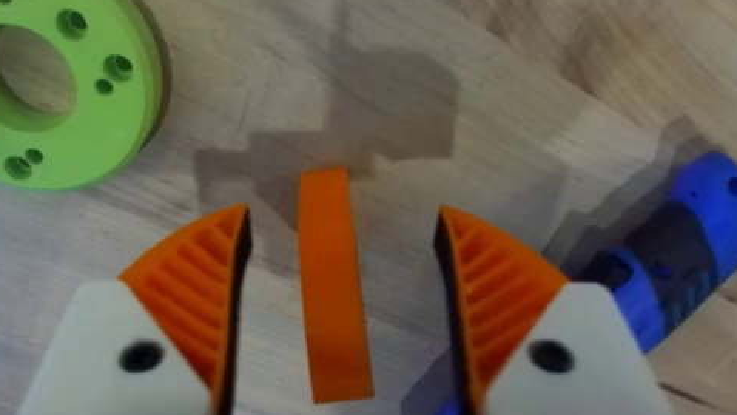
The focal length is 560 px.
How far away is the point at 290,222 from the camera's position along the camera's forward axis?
25.0 cm

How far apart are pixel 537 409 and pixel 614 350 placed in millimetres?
24

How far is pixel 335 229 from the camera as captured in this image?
194 mm

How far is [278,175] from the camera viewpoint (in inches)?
9.40

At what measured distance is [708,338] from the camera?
307mm

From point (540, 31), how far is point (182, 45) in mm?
136

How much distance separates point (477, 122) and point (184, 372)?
166 mm

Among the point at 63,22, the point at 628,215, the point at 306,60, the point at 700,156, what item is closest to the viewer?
the point at 63,22

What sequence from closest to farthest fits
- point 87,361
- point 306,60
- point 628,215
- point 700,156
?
point 87,361, point 306,60, point 700,156, point 628,215

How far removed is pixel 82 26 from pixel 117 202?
7.7cm

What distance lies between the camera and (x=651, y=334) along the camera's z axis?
248 millimetres

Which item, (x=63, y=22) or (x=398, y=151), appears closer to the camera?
(x=63, y=22)

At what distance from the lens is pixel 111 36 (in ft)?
0.610

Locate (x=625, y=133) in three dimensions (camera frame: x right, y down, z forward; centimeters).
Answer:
(10.7, -3.1, 24.5)

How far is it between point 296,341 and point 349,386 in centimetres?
11.3

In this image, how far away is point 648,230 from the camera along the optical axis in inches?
9.51

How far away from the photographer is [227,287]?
5.37 inches

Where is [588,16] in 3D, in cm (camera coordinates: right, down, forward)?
(8.3, -7.2, 22.0)

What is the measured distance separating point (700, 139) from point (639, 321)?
8.2 cm

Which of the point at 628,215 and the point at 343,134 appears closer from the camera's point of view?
the point at 343,134

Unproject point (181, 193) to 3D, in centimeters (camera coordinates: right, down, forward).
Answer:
(-8.1, -0.6, 23.8)

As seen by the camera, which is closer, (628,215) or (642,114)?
(642,114)

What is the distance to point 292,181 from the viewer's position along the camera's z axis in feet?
0.791
